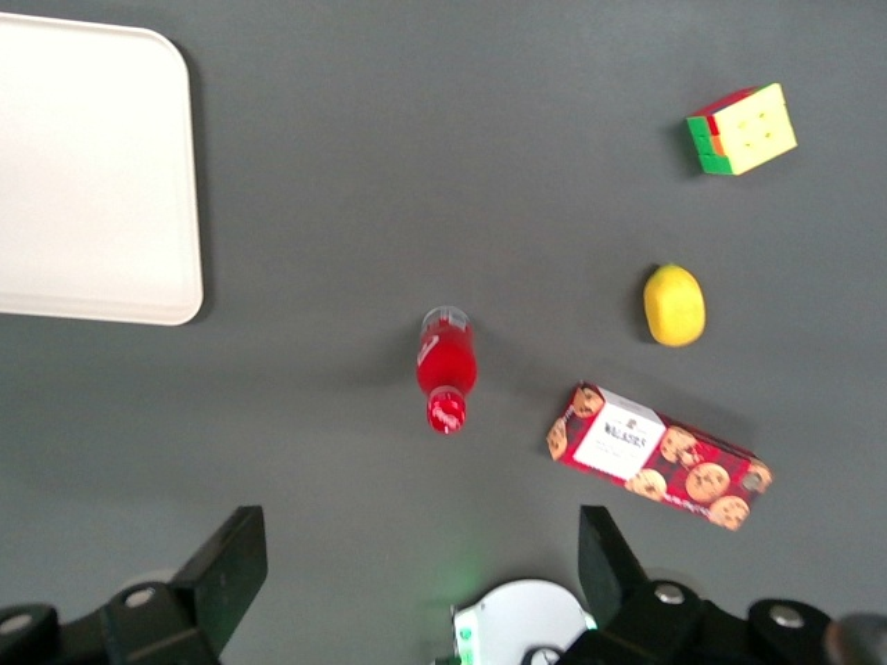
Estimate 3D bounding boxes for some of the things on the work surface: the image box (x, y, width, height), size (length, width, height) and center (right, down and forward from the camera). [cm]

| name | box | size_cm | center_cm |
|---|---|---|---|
| red soda bottle | [417, 306, 60, 128] | [4.8, 4.6, 18.2] | [0.3, 1.7, 47.2] |
| Rubik's cube | [687, 83, 110, 92] | [6.6, 6.3, 5.5] | [26.1, -18.3, 47.3] |
| yellow lemon | [643, 265, 62, 81] | [7.8, 5.1, 4.8] | [22.5, -3.1, 53.1] |

